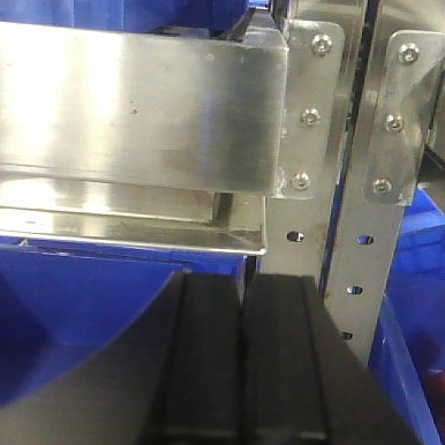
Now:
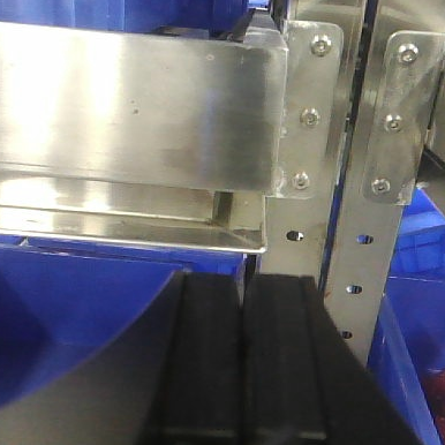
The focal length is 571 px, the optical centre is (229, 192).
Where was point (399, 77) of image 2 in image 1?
[400, 77]
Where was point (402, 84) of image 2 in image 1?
[404, 84]
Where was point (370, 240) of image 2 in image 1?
[371, 240]
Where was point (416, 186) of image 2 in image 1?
[417, 186]
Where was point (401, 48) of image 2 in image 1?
[402, 48]
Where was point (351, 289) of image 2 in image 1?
[351, 290]
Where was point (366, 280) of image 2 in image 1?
[366, 281]
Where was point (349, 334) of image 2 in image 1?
[350, 335]
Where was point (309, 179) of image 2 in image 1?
[309, 179]
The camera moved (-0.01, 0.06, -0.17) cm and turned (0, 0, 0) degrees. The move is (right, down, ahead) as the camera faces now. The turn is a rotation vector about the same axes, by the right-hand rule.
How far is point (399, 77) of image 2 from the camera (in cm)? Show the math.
Match in image 1: (400, 77)
Lens distortion: small
Corrected for the turn = (400, 77) rotated by (0, 0, 0) degrees = (400, 77)
Disparity in x = 400 - 399 = 1 px, too small to triangulate
Depth by eye ≈ 37.1 cm
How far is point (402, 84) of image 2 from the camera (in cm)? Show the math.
Match in image 1: (404, 84)
Lens distortion: small
Corrected for the turn = (404, 84) rotated by (0, 0, 0) degrees = (404, 84)
Disparity in x = 404 - 402 = 2 px, too small to triangulate
Depth by eye ≈ 37.3 cm
